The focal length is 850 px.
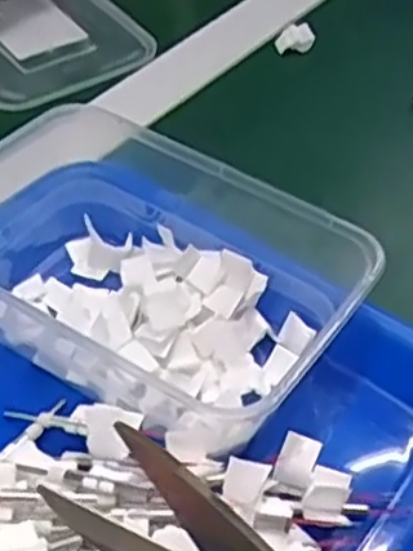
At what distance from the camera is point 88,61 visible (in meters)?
0.53

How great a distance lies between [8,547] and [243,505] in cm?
7.8

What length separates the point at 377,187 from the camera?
0.53m

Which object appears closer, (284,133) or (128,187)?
(128,187)

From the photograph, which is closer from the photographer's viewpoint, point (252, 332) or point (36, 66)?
point (252, 332)

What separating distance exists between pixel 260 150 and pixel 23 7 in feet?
0.61

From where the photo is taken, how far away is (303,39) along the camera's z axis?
21.14 inches

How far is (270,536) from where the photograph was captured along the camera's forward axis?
28.8cm

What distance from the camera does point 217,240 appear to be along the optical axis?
38.0 centimetres

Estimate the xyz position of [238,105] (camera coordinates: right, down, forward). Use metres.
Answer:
(0.021, -0.110, 0.548)

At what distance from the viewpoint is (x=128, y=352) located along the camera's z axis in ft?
1.12

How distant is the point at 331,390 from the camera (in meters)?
0.37

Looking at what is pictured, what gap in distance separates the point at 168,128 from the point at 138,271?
0.727ft

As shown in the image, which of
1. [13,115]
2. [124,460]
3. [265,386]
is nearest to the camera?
[124,460]

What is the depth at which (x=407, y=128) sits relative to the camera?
1.667ft

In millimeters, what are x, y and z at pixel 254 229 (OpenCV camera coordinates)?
(22, -21, 382)

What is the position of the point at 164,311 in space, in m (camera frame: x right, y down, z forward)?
(-0.017, 0.015, 0.347)

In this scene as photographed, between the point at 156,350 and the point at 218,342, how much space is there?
26 millimetres

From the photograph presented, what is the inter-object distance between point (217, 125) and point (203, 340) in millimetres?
237

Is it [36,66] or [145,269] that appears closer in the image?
[145,269]

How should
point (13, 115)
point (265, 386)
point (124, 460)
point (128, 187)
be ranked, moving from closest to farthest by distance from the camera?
point (124, 460) < point (265, 386) < point (128, 187) < point (13, 115)

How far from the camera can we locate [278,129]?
0.55 metres

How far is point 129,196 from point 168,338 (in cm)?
8.3
